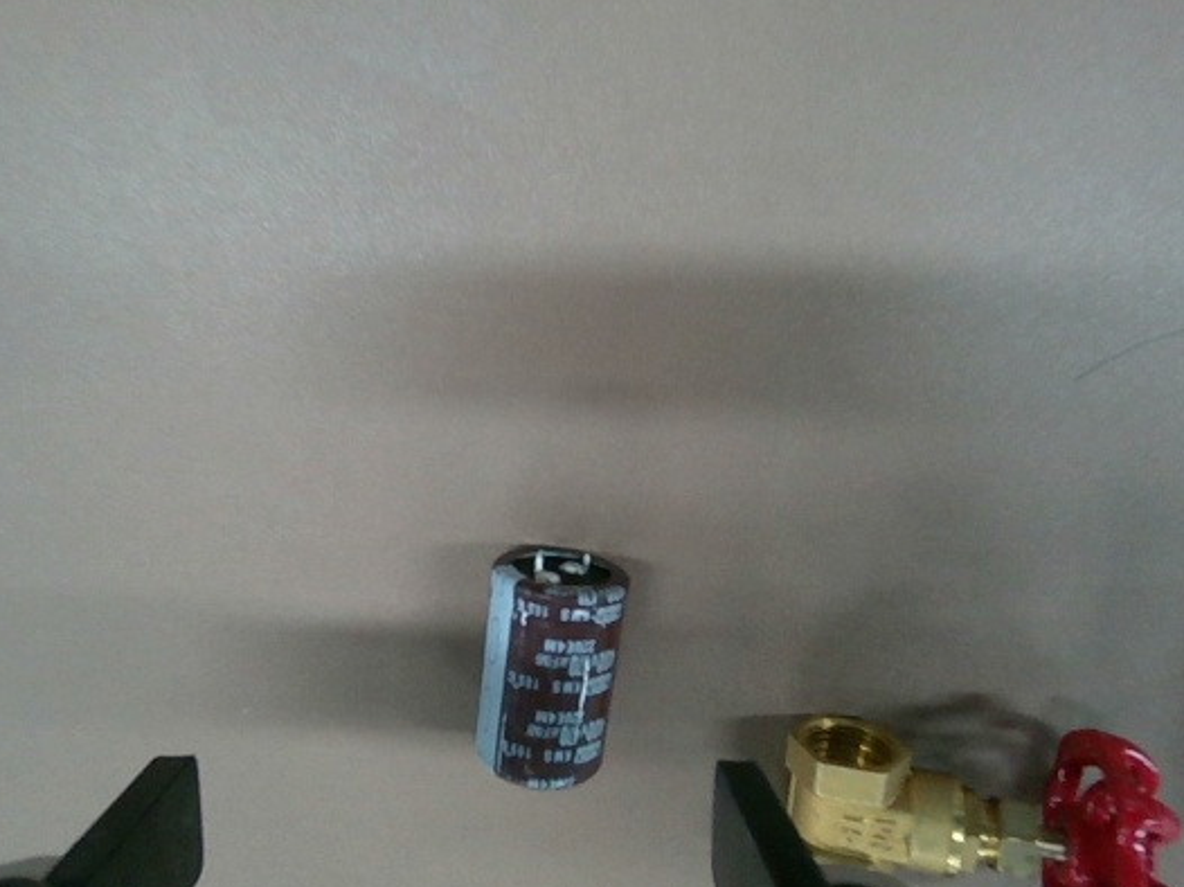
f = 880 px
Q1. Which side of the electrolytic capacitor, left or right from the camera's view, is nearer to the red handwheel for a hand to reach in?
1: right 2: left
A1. 1

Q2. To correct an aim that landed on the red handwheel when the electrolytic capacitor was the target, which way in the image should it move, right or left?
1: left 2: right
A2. 1

